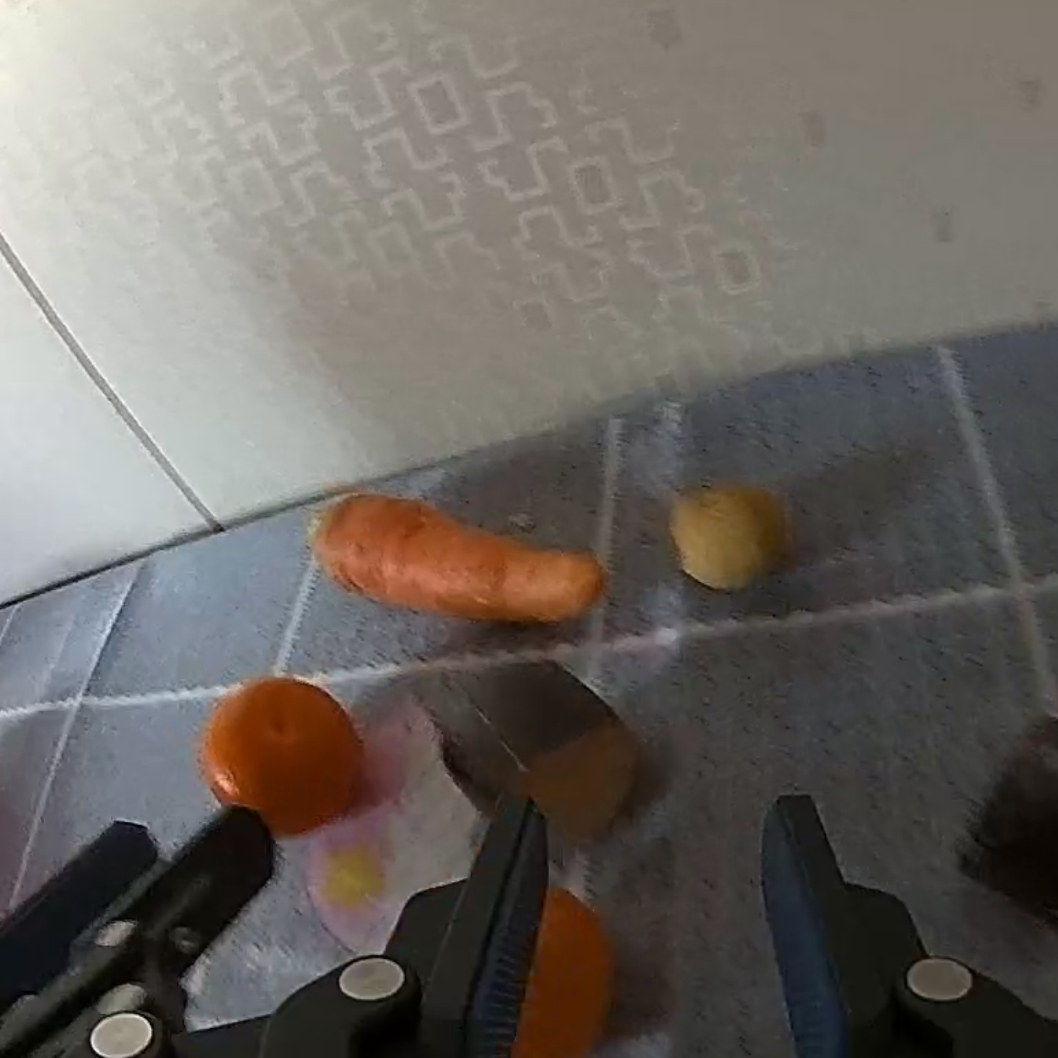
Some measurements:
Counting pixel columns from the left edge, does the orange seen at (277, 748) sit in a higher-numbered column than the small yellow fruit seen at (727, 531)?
No
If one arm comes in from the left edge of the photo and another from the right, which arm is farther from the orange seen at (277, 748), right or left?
Right
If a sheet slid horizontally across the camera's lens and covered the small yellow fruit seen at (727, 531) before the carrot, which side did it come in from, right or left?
Right
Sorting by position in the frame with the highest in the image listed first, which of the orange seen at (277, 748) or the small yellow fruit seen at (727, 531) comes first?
The small yellow fruit
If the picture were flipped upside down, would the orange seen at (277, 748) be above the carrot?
Yes
